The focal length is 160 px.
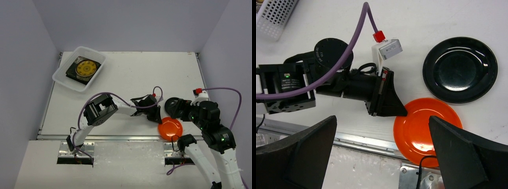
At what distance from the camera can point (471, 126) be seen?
0.326 m

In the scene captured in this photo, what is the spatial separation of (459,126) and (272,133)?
56.8 cm

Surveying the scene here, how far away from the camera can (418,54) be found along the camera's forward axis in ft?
1.262

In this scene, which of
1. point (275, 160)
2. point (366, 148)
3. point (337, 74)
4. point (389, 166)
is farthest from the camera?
point (366, 148)

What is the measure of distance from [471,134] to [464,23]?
1.155ft

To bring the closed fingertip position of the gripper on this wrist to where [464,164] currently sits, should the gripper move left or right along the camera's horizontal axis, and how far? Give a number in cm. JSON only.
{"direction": "right", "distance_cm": 4.6}

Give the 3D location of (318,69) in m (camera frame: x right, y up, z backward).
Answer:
(-0.093, 0.038, -0.221)

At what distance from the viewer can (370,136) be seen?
0.401m

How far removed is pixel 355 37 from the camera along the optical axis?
0.229 meters

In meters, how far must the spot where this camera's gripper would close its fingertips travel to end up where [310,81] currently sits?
0.145

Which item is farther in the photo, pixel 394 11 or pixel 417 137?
pixel 394 11

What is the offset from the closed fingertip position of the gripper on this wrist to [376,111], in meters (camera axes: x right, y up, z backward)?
(-0.012, -0.008, -0.158)

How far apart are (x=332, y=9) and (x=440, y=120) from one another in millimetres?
525

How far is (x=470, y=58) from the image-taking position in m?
0.335

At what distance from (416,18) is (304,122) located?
44.5cm

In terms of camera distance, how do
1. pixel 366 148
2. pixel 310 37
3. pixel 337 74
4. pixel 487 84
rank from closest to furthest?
pixel 337 74 → pixel 487 84 → pixel 366 148 → pixel 310 37

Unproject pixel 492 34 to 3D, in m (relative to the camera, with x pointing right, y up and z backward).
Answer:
(0.237, 0.133, -0.334)

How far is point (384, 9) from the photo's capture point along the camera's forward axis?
0.435 metres

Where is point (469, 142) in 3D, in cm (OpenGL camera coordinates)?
(4.6, -2.5, -8.1)

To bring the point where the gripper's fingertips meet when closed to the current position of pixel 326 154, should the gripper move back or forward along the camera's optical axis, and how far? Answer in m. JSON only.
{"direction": "back", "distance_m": 0.026}

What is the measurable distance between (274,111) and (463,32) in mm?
414

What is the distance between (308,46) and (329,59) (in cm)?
36.5

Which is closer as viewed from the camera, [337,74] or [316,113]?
[337,74]

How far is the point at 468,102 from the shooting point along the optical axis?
0.333m

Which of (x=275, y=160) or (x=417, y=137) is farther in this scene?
(x=417, y=137)

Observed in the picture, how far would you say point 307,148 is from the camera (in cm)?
9.2

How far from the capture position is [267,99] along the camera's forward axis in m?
0.220
